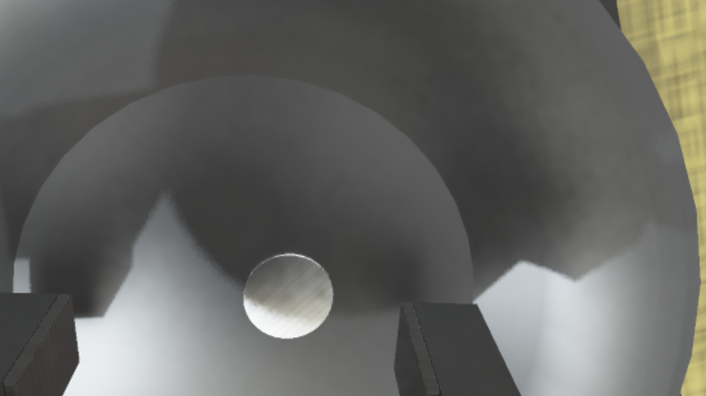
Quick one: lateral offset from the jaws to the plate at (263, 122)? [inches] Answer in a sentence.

The lateral shift required before the jaws line up with the plate at (263, 122) is 0.2 inches to the right.

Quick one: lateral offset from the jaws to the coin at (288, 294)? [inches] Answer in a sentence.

The lateral shift required before the jaws line up with the coin at (288, 294) is 0.4 inches to the right.

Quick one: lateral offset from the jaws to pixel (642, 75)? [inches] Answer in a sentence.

The lateral shift required before the jaws line up with pixel (642, 75) is 3.0 inches to the right.

